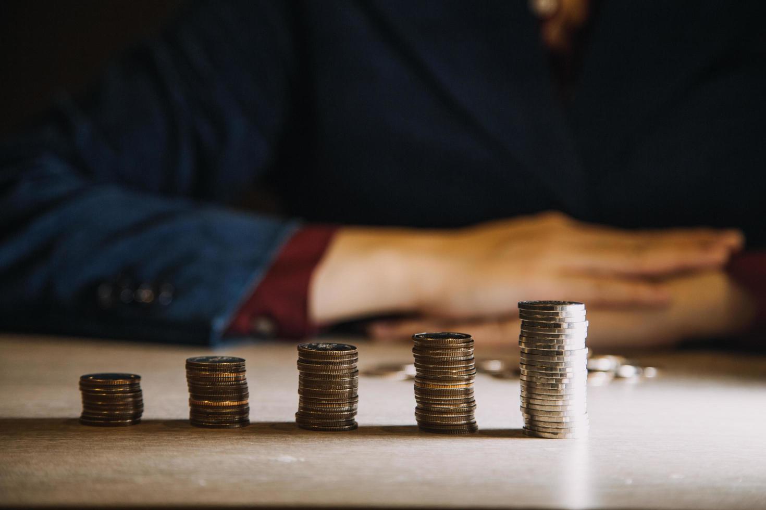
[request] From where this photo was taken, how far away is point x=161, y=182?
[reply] 76.0 centimetres
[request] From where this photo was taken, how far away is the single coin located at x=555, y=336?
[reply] 42.9 centimetres
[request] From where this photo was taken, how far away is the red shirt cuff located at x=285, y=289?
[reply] 62.0 centimetres
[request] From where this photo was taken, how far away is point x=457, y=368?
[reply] 43.7 centimetres
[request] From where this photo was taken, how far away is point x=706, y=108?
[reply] 74.4 centimetres
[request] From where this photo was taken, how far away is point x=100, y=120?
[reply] 73.4 centimetres
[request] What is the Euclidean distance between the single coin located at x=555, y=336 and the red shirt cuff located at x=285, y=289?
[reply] 22.2 centimetres
